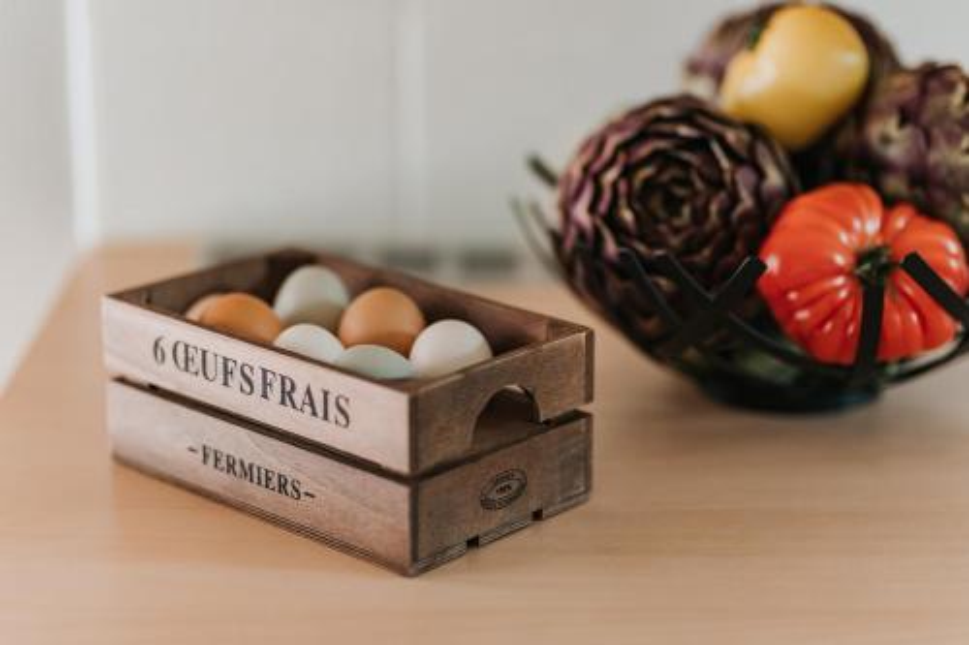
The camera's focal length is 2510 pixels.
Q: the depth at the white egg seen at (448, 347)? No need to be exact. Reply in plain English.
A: Approximately 1.3 m.
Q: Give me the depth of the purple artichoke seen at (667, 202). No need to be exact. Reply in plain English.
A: The depth is 1.4 m.
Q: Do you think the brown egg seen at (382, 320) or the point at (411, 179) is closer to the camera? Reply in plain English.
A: The brown egg seen at (382, 320), I think.
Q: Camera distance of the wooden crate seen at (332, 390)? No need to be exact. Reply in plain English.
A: I'd say 1.2 m.
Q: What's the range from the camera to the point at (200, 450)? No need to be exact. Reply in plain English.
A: Close to 1.3 m.
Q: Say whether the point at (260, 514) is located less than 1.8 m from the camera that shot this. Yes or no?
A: yes
